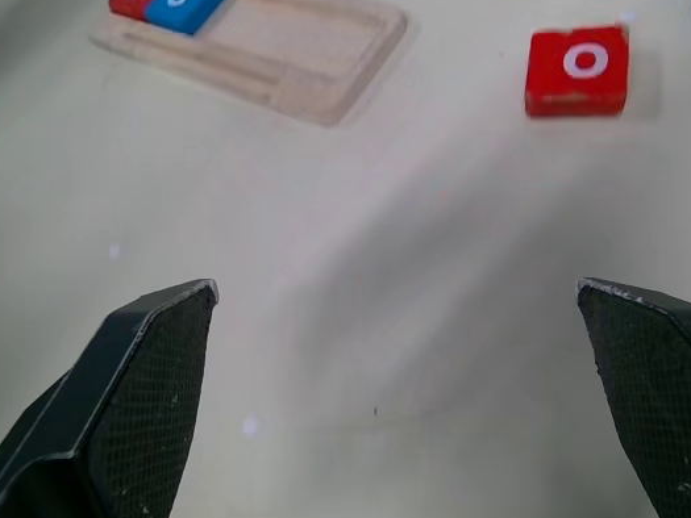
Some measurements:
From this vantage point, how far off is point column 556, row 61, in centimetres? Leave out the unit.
16.0
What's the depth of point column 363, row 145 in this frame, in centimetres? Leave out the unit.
18.1
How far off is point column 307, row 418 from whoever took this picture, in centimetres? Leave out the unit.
14.6
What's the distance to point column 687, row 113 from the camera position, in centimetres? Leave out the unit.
14.3
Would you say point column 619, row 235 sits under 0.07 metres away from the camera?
no
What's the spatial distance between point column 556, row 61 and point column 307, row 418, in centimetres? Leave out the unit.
13.2
